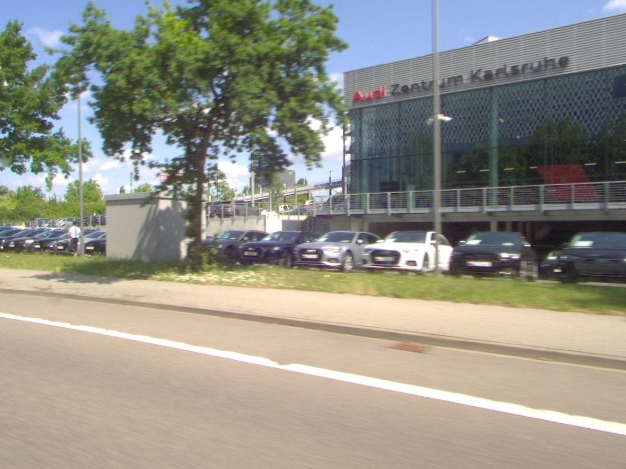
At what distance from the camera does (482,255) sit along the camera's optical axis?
12.2 m

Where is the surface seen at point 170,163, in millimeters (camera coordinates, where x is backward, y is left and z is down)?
(-13908, 4366, -2069)

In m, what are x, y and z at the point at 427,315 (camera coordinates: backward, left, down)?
(-7.83, -1.89, 1.29)

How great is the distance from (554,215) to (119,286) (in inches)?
898

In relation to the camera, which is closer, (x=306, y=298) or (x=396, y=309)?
(x=396, y=309)

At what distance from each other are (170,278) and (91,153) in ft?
56.4

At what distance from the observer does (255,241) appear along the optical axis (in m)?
17.0

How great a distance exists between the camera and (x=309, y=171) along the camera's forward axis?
13.6 metres

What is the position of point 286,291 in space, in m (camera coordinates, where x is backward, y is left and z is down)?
(-10.49, 0.60, 1.24)

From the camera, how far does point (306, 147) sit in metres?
13.3

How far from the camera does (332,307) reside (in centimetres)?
859

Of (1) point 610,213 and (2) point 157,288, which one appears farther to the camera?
(1) point 610,213

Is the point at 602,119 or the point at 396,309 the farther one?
the point at 602,119

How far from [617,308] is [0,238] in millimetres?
30110

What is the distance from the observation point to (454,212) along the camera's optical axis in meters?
26.7

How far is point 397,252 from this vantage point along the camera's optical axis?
13.5 metres

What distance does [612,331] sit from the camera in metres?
6.68

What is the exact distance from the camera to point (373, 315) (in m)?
7.97

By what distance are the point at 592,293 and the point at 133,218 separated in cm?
1624

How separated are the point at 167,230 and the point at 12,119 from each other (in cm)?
1519

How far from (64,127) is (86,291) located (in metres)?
22.7

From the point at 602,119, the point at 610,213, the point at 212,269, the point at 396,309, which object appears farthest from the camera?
the point at 602,119

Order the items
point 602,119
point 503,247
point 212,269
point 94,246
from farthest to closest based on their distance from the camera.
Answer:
point 602,119 > point 94,246 > point 212,269 > point 503,247
